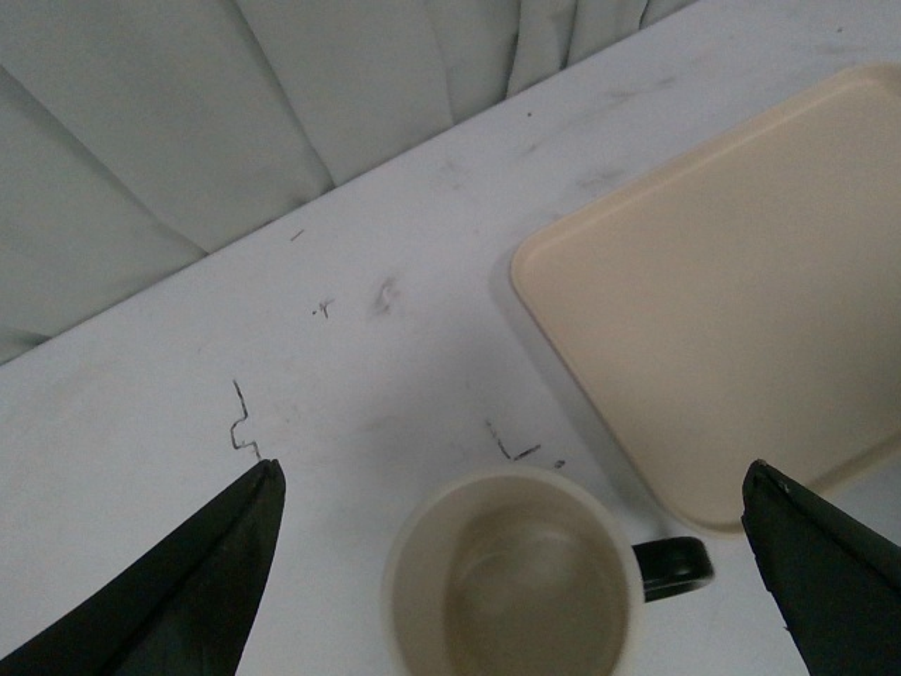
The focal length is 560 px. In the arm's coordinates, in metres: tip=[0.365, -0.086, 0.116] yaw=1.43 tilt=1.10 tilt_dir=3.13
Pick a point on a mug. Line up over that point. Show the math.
Mug: pixel (515, 592)
Going straight down, the gripper lands at: (566, 611)
Offset right in the picture ≈ -0.024 m
Offset up in the picture ≈ 0.010 m
Picture right, in the arm's axes = (cos(yaw), sin(yaw)) = (cos(1.43), sin(1.43)) = (0.140, 0.990)
Picture up, in the arm's axes = (-sin(yaw), cos(yaw)) = (-0.990, 0.140)
Move = offset right * picture right + offset up * picture up = -0.024 * (0.140, 0.990) + 0.010 * (-0.990, 0.140) = (-0.013, -0.022) m
Goal = tip + move = (0.365, -0.086) + (-0.013, -0.022) = (0.352, -0.108) m
Distance to move = sqrt((-0.013)^2 + (-0.022)^2) = 0.026 m
Lined up before the move (within 0.02 m)? 0.026 >= 0.02, so no
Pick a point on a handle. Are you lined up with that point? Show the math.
Handle: pixel (675, 564)
Going straight down, the gripper lands at: (566, 611)
Offset right in the picture ≈ 0.045 m
Offset up in the picture ≈ 0.006 m
Picture right, in the arm's axes = (cos(yaw), sin(yaw)) = (cos(1.43), sin(1.43)) = (0.140, 0.990)
Picture up, in the arm's axes = (-sin(yaw), cos(yaw)) = (-0.990, 0.140)
Move = offset right * picture right + offset up * picture up = 0.045 * (0.140, 0.990) + 0.006 * (-0.990, 0.140) = (0.000, 0.045) m
Goal = tip + move = (0.365, -0.086) + (0.000, 0.045) = (0.365, -0.041) m
Distance to move = sqrt(0.000^2 + 0.045^2) = 0.045 m
Lined up (within 0.02 m)? 0.045 >= 0.02, so no
